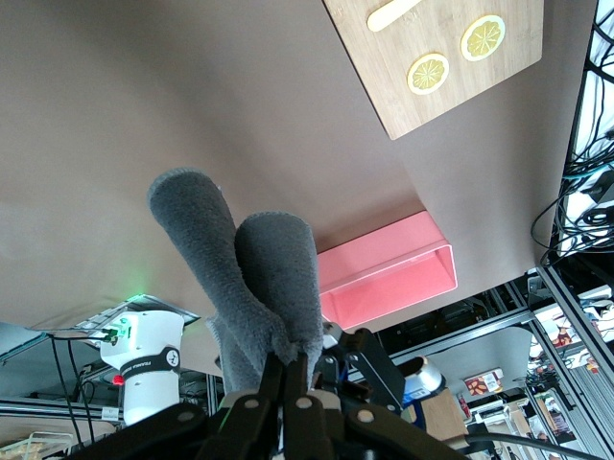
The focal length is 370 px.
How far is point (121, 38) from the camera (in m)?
0.41
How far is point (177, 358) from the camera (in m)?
0.86
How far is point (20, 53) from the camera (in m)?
0.40
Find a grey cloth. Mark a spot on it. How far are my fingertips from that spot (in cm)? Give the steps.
Where the fingertips would meet: at (286, 374), depth: about 16.4 cm
Grey cloth: at (252, 326), depth: about 16.5 cm
Ahead = object depth - fingertip depth = 16.5 - 16.4 = 0.1 cm
Right of the fingertips: about -1.5 cm
Down from the fingertips: about -2.1 cm
Distance = sqrt(ahead^2 + right^2 + down^2) = sqrt(0.1^2 + (-1.5)^2 + (-2.1)^2) = 2.6 cm
